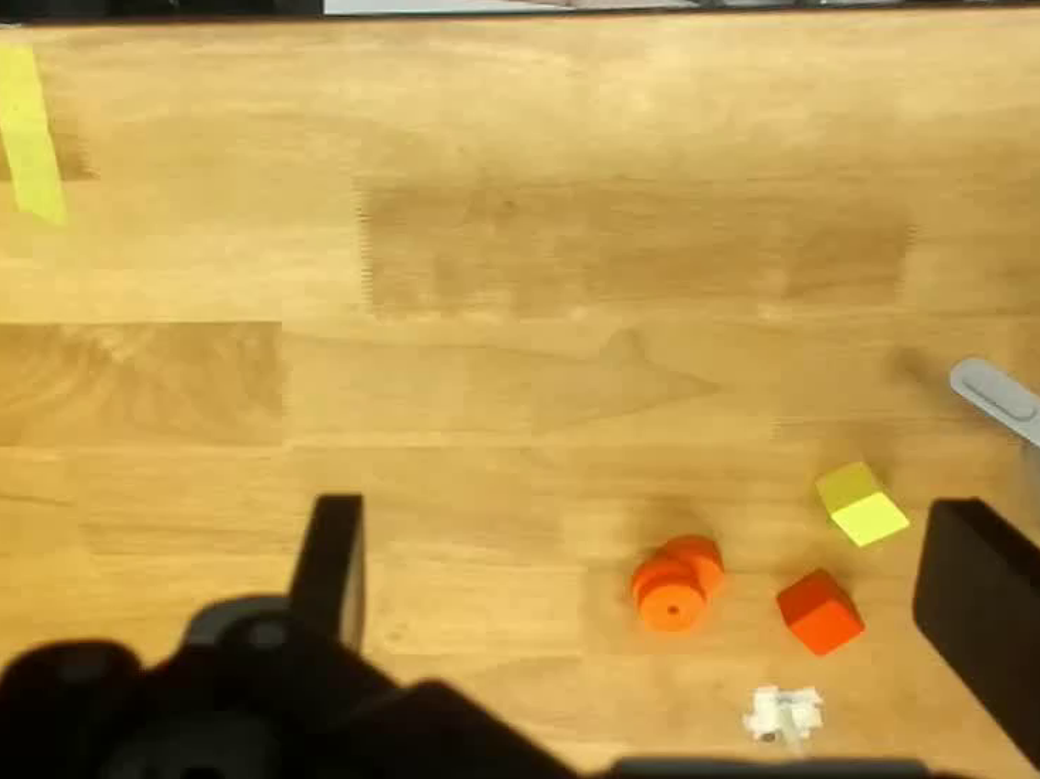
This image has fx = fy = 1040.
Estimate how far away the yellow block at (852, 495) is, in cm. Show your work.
Real span ~ 4.2 cm
Edge pixels: (834, 471), (883, 537)
Apparent span = sqrt((883 - 834)**2 + (537 - 471)**2) = 82 px
Distance from the camera = focal length * real span / apparent span = 1040 * 4.2 / 82 = 53.3 cm
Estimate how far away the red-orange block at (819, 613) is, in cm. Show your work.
Real span ~ 4.1 cm
Edge pixels: (799, 581), (839, 646)
Apparent span = sqrt((839 - 799)**2 + (646 - 581)**2) = 76 px
Distance from the camera = focal length * real span / apparent span = 1040 * 4.1 / 76 = 56.1 cm
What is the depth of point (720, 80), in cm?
47.6
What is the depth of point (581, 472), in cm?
58.2
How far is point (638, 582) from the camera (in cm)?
58.1
